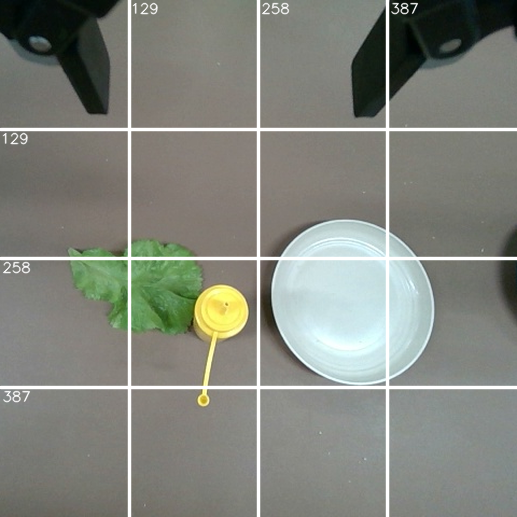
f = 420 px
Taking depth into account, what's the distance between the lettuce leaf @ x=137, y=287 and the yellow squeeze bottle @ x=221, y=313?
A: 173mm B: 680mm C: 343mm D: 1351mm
A
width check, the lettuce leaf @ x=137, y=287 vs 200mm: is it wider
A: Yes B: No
B
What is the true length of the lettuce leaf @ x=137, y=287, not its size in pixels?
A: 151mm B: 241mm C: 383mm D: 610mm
A
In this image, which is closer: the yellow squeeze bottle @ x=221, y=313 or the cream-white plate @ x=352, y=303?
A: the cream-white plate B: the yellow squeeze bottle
B
